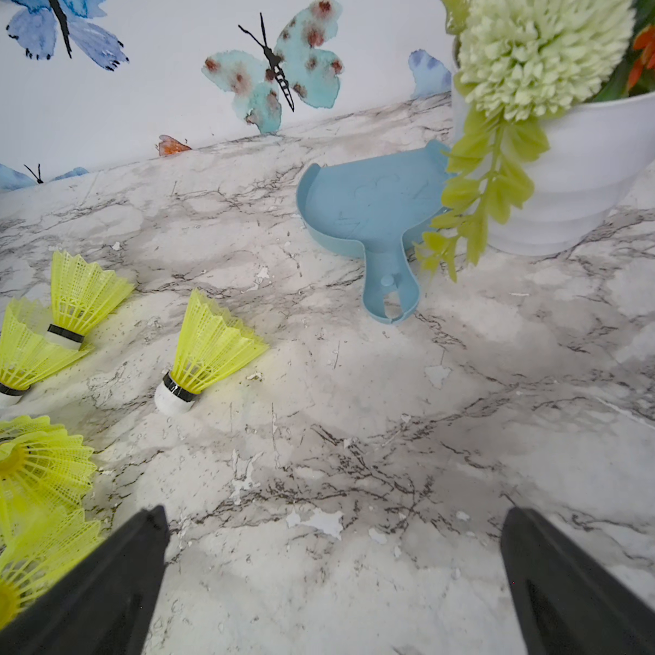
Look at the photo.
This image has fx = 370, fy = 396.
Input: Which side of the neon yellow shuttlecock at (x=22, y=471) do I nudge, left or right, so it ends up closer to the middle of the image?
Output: Left
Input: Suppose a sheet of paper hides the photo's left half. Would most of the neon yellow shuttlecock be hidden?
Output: Yes
